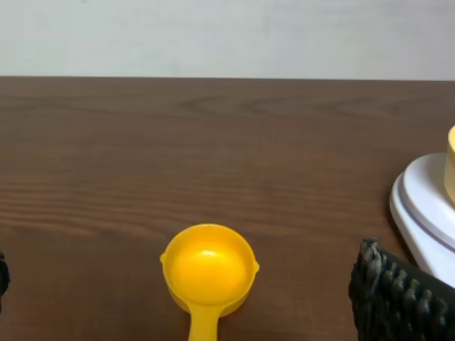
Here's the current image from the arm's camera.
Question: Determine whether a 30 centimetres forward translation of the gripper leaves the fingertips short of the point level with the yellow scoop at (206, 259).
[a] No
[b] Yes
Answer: a

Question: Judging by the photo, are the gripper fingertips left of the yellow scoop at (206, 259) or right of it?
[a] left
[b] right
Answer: a

